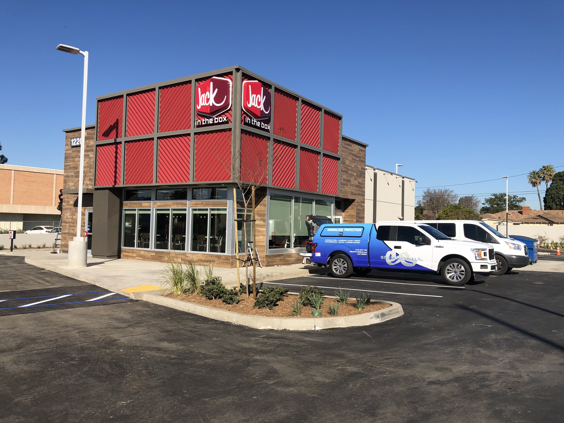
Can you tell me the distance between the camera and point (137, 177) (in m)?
20.2

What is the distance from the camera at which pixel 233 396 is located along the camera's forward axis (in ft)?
16.1

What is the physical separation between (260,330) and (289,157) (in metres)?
13.0

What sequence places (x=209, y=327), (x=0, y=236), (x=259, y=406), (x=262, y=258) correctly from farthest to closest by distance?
(x=0, y=236)
(x=262, y=258)
(x=209, y=327)
(x=259, y=406)

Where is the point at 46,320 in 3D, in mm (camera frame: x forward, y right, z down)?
(8633, -4528, 2089)

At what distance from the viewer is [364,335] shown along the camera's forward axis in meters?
7.87

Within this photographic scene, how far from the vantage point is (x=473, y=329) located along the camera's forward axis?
8.27m

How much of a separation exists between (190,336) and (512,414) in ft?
16.5

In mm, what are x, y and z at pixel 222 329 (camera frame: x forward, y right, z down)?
(8234, -1090, 2159)

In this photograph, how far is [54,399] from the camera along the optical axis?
4.77m

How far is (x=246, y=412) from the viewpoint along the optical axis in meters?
4.48

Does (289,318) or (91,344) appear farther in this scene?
(289,318)

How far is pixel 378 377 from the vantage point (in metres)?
5.59

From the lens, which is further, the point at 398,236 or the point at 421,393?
the point at 398,236

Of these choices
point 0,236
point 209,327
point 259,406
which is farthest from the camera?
point 0,236

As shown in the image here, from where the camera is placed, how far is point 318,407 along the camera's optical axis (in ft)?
15.2

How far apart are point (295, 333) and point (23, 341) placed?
4408 millimetres

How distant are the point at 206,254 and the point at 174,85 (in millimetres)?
7345

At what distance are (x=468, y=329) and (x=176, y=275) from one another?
6728 millimetres

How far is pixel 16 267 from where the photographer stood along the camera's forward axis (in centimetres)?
1794

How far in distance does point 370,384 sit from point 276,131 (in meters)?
15.3

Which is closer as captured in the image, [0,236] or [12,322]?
[12,322]

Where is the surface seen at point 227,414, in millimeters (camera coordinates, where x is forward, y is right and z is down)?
(4438, -539, 2002)
